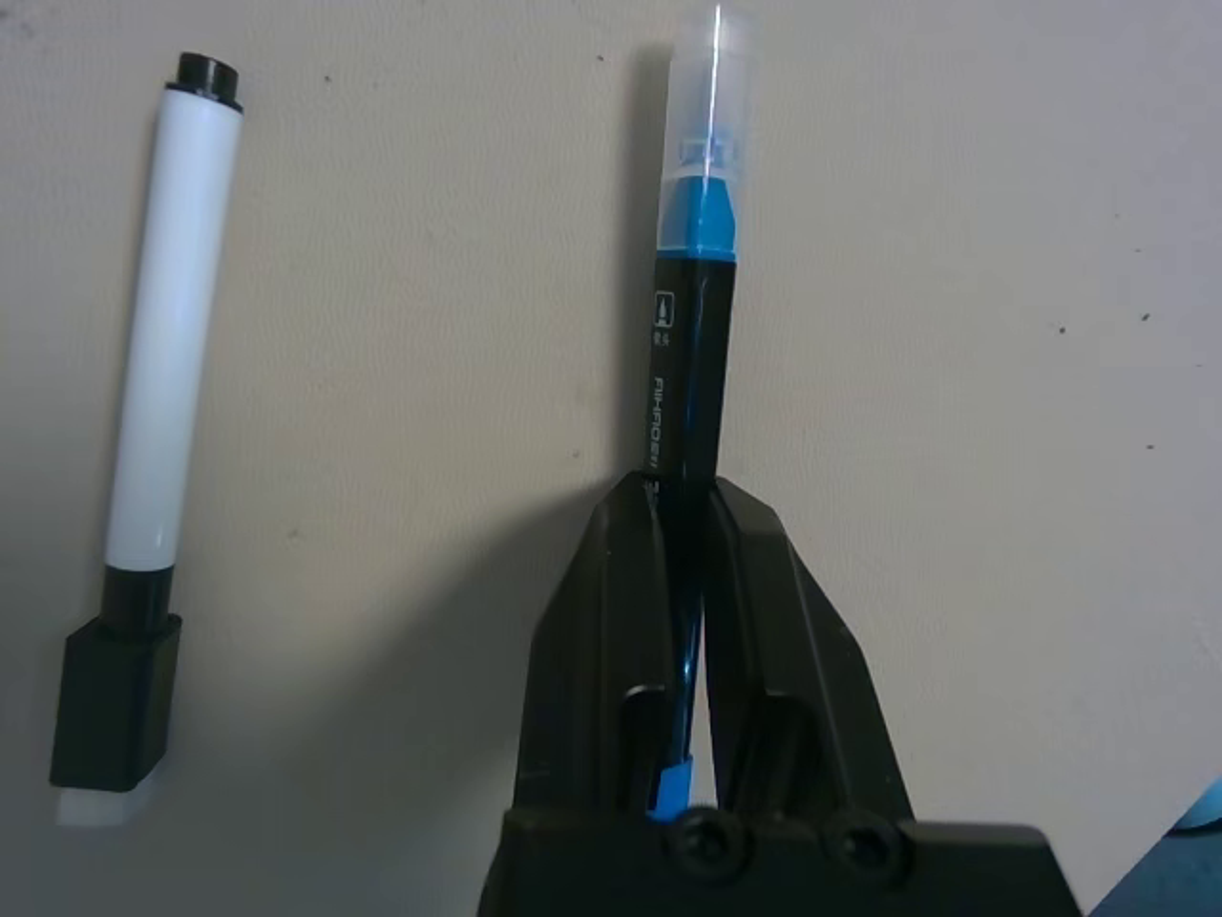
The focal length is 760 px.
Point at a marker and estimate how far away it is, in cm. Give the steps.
Pixel: (117, 682)
Edges: (99, 825), (196, 55)
Apparent size = sqrt((196 - 99)^2 + (825 - 55)^2) = 776 px
Actual size: about 13.8 cm
Distance = focal length * actual size / apparent size = 760 * 13.8 / 776 = 13.5 cm
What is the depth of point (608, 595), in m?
0.089
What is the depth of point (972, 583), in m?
0.158
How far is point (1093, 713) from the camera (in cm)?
16.8
